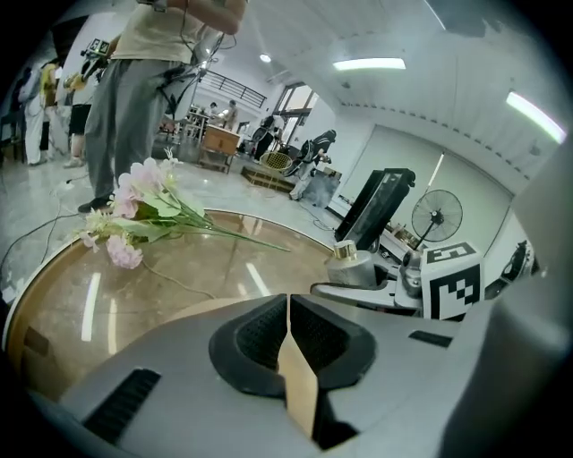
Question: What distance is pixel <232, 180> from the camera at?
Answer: Close to 2.12 m.

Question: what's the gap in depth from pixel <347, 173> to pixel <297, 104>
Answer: Depth difference is 1.42 m.

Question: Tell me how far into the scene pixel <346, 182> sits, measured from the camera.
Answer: It's roughly 3.10 m from the lens.

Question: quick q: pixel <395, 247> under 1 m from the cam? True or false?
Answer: False

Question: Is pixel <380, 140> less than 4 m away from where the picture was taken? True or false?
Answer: True

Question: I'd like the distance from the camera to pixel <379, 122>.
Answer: Roughly 2.34 m from the viewpoint.

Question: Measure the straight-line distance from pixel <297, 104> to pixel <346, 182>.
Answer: It comes to 4.33 m.

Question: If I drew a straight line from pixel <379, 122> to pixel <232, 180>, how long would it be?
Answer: Estimated: 3.52 m.

